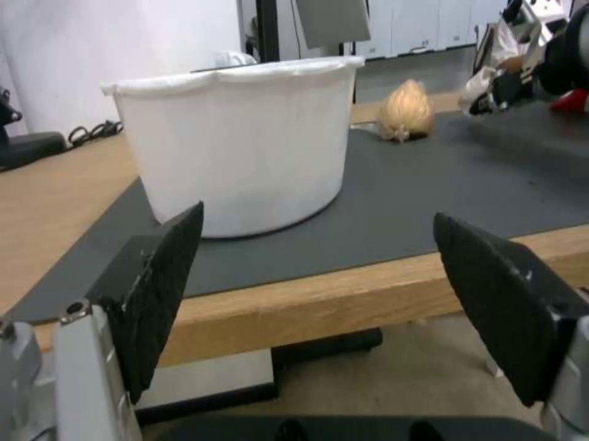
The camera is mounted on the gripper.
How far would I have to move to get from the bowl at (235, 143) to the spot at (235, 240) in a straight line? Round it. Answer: Somewhere around 6 cm.
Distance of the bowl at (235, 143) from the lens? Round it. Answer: The bowl at (235, 143) sits about 20 cm away.
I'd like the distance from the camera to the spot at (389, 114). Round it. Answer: Roughly 42 cm.
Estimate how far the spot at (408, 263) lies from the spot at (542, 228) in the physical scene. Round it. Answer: Around 10 cm, point to point.
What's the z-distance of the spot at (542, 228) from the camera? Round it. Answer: That's 21 cm.
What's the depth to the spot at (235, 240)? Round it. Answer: Roughly 24 cm.
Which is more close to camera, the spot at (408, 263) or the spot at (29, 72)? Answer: the spot at (408, 263)
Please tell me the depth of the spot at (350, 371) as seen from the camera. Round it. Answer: I'd say 113 cm.
